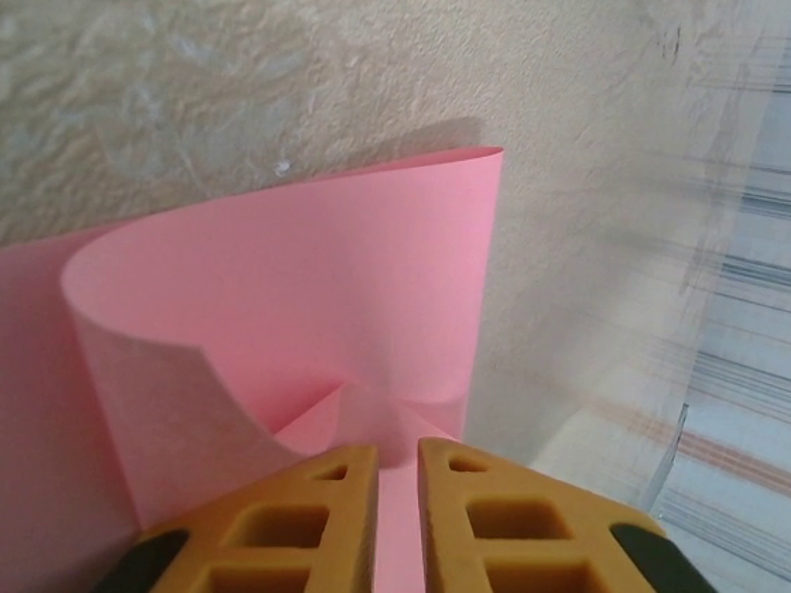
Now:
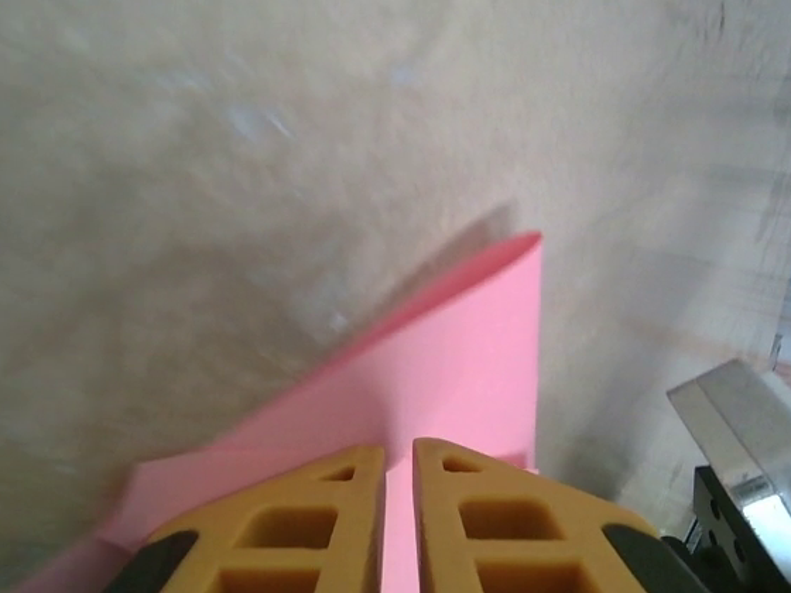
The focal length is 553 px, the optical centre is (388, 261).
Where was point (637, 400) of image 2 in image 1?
[568, 417]
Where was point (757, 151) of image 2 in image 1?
[690, 199]
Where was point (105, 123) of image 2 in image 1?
out of view
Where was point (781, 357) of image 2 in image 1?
[687, 427]
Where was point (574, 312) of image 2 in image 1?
[523, 286]
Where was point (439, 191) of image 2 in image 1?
[414, 67]
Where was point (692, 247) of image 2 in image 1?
[631, 270]
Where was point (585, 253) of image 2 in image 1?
[541, 223]
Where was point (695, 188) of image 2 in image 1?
[639, 207]
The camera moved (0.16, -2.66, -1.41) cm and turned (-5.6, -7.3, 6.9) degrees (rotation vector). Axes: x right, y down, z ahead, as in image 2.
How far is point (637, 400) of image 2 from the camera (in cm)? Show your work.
Match in image 1: (568, 417)
Lens distortion: small
Corrected for the turn = (568, 417) rotated by (5.6, 7.3, -6.9) degrees = (660, 339)
Disparity in y = 339 - 400 = -61 px
Pixels from centre = 339 - 261 = 78 px
Depth = (focal length · move down - pixels from centre · move ahead) / disparity = (553 · (-2.66) - 78 · (-1.41)) / (-61) = (-1470.98 - (-109.98)) / (-61) = -1361 / (-61) = 22.3 cm
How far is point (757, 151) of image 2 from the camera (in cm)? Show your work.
Match in image 1: (690, 199)
Lens distortion: small
Corrected for the turn = (690, 199) rotated by (5.6, 7.3, -6.9) degrees = (782, 91)
Disparity in y = 91 - 151 = -60 px
Pixels from centre = 91 - 261 = -170 px
Depth = (focal length · move down - pixels from centre · move ahead) / disparity = (553 · (-2.66) - (-170) · (-1.41)) / (-60) = (-1470.98 - 239.7) / (-60) = -1710.68 / (-60) = 28.5 cm
